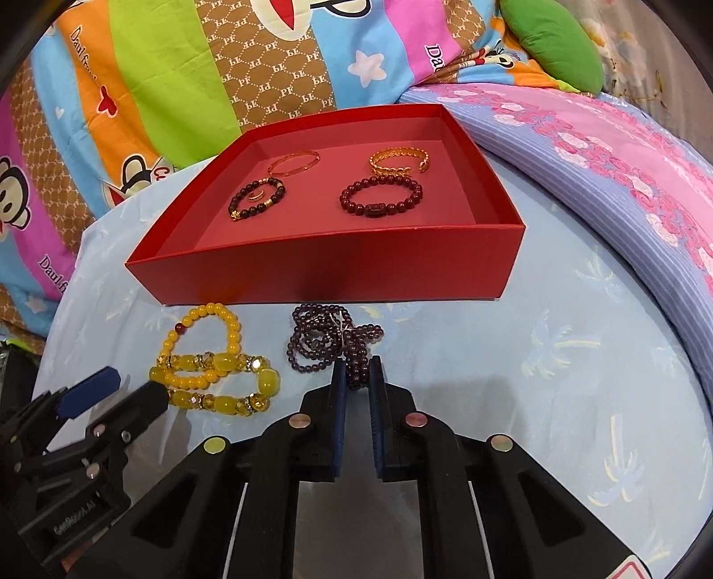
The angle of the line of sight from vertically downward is 40°.
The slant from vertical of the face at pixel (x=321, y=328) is 78°.
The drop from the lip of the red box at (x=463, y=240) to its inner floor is 5.0 cm.
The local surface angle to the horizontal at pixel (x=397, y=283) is 87°.
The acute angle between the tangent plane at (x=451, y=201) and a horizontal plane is 1°.
